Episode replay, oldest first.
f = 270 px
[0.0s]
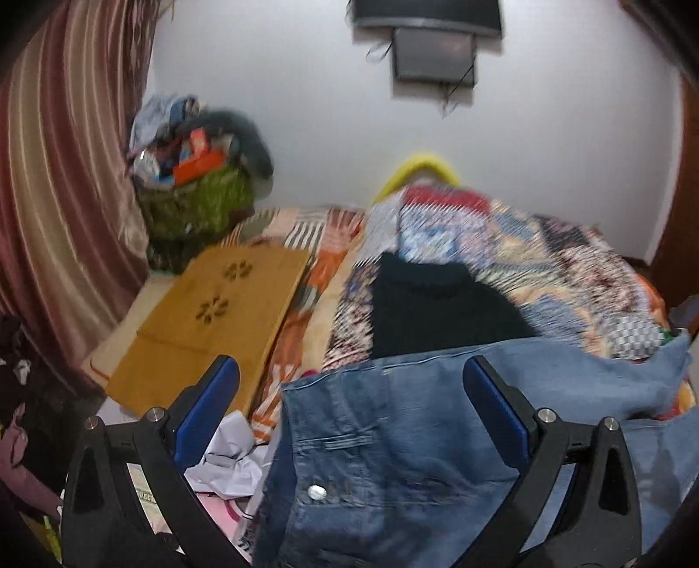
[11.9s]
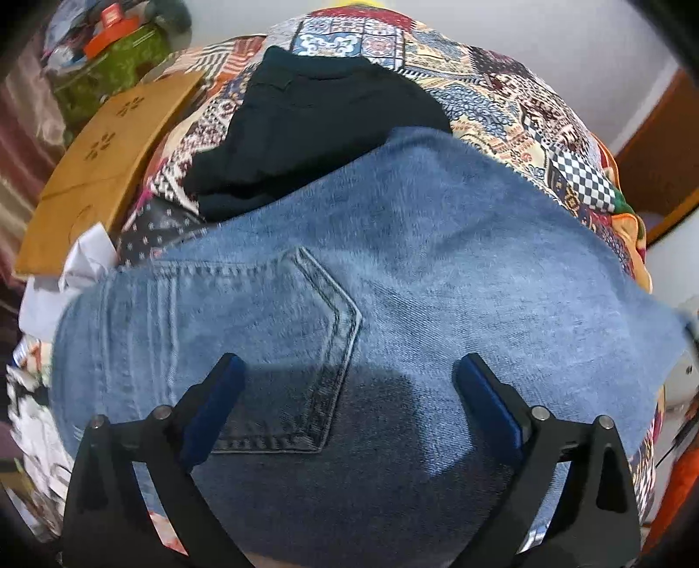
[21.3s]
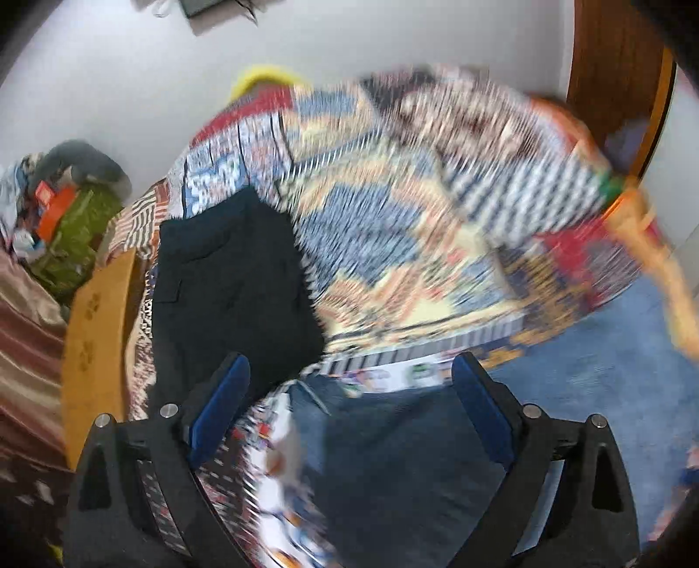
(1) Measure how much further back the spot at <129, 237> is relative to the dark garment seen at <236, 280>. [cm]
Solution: 32.4 cm.
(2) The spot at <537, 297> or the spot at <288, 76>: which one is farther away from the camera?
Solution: The spot at <288, 76>.
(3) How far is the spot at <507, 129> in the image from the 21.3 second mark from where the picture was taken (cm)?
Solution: 26.9 cm.
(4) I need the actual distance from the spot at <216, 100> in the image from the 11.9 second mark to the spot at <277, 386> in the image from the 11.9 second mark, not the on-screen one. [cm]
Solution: 42.6 cm.
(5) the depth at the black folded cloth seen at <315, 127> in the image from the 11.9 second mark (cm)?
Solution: 22.2 cm.
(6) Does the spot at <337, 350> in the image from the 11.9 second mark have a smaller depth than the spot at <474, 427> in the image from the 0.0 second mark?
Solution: Yes.
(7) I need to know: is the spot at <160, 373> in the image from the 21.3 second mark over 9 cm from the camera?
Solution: Yes.
